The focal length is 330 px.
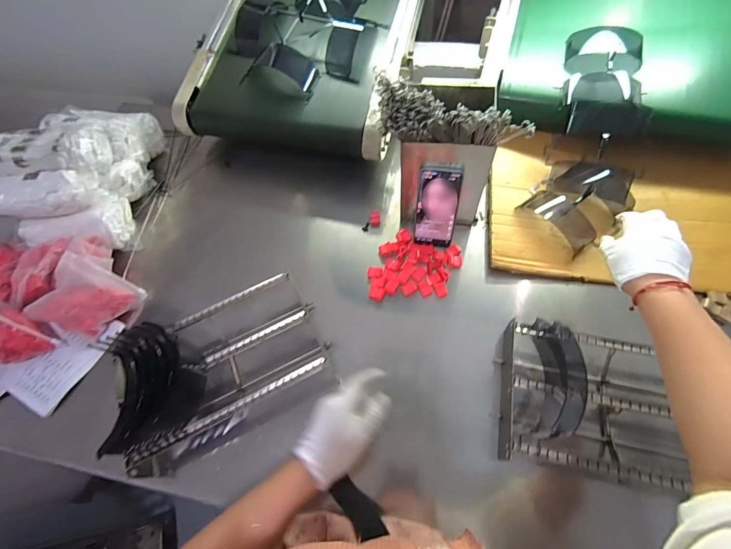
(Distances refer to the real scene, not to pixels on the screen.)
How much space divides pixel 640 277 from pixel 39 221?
104.8 cm

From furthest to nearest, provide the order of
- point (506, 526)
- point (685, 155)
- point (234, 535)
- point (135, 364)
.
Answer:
point (685, 155) → point (506, 526) → point (135, 364) → point (234, 535)

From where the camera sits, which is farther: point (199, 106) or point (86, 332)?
point (199, 106)

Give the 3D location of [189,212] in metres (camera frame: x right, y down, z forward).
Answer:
(-0.403, -0.142, 0.783)

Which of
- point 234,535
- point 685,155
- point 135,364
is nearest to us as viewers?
point 234,535

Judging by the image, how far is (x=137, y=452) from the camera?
46.3cm

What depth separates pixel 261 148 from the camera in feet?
2.503

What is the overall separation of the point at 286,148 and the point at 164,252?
35.3 centimetres

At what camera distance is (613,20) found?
719mm

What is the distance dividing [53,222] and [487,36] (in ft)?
3.360

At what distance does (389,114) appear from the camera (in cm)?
47.8

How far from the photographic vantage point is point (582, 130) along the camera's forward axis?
2.210 feet

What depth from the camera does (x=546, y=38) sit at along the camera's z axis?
0.732 metres

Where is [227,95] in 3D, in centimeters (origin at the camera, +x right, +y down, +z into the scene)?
(-31.0, -40.4, 77.1)

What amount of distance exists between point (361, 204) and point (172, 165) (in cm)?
49.5

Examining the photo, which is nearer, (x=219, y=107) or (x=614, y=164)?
(x=614, y=164)

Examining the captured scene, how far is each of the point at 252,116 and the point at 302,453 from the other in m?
0.695

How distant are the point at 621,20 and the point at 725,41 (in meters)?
0.197

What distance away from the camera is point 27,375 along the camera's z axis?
0.580 m

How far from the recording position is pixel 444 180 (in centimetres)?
57.7

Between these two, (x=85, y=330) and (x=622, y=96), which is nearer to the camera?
(x=85, y=330)

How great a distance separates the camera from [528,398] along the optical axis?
1.702 feet

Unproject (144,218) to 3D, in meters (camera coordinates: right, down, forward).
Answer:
(-0.491, -0.123, 0.760)
